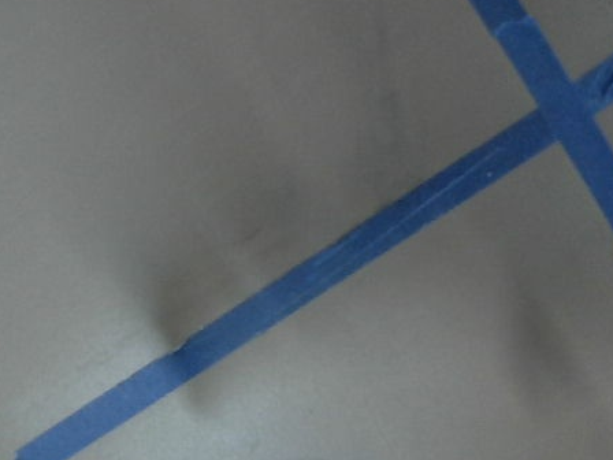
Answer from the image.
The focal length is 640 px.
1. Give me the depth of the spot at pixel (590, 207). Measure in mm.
166 mm
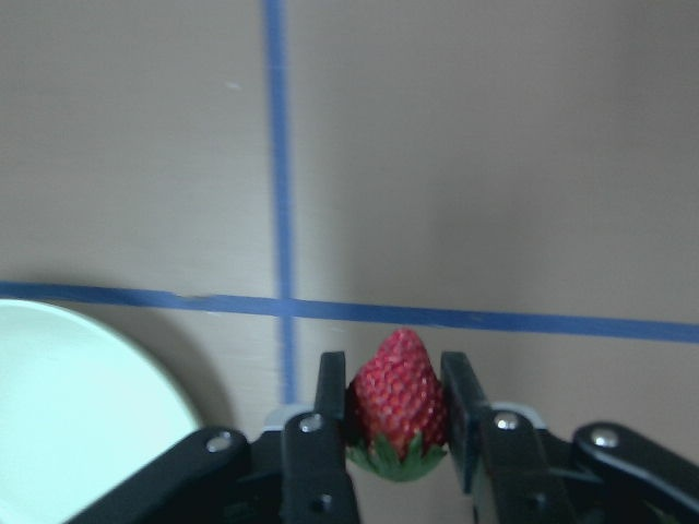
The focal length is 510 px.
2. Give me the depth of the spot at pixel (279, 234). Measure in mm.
270 mm
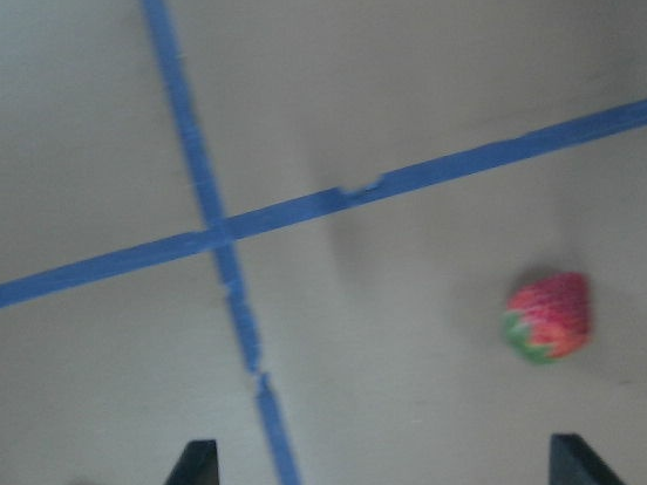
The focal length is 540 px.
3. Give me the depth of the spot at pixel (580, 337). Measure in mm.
198 mm
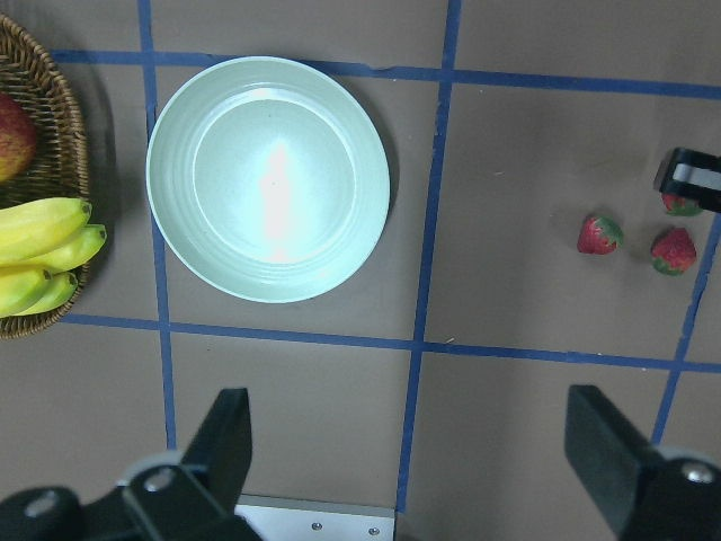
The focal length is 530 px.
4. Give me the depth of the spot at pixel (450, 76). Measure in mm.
408 mm
